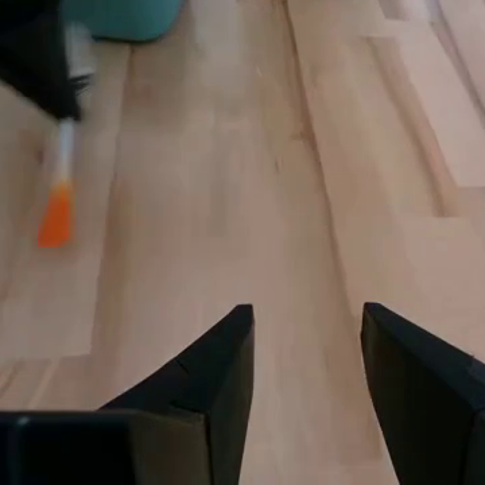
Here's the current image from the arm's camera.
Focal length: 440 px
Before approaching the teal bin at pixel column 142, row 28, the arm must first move 11.3 cm to the left and 9.4 cm up.
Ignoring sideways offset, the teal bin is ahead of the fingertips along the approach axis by 28.2 cm.
